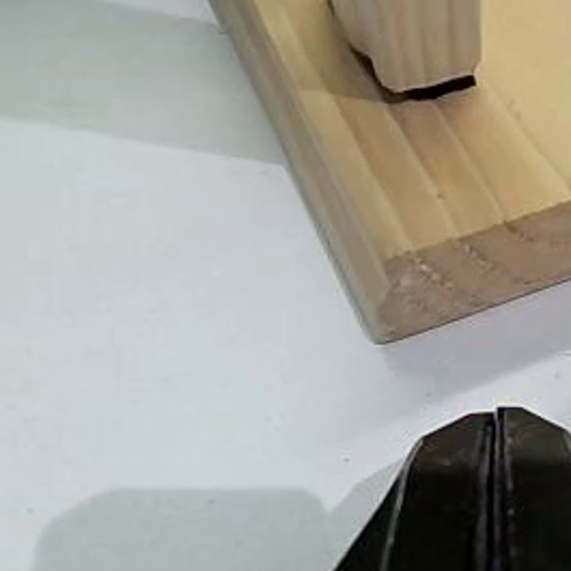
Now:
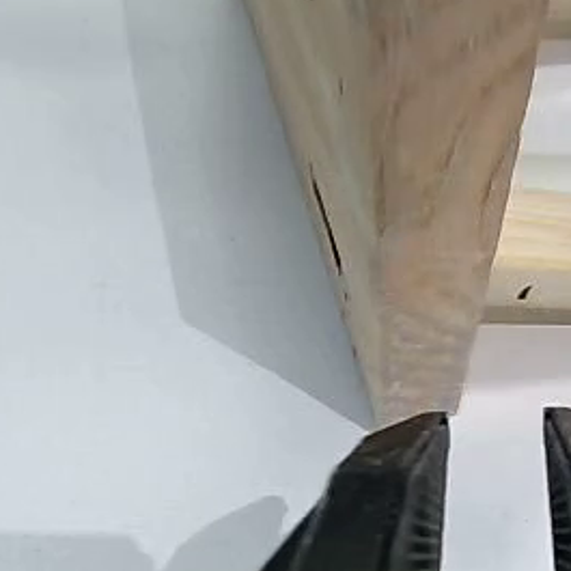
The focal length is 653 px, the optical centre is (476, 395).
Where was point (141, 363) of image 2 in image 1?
[147, 194]
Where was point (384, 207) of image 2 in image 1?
moved
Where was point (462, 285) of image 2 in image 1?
moved
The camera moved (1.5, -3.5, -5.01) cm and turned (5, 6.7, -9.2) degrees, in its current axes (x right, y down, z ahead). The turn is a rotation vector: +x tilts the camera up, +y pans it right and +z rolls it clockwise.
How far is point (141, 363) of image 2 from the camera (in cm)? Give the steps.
Match in image 1: (147, 194)
Lens distortion: small
Corrected for the turn = (147, 194) rotated by (-5, -6.7, 9.2) degrees = (90, 186)
Parallax in y = 186 - 363 = -177 px
Pixels from centre = 186 - 395 = -209 px
Depth = (focal length * move down - pixels from centre * move ahead) / parallax = (653 * (-3.5) - (-209) * (-5.01)) / (-177) = (-2285.5 - 1047.09) / (-177) = -3332.59 / (-177) = 18.8 cm
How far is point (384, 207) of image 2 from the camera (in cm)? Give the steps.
Match in image 1: it moved, so can't triangulate
Depth by eye ≈ 11.0 cm
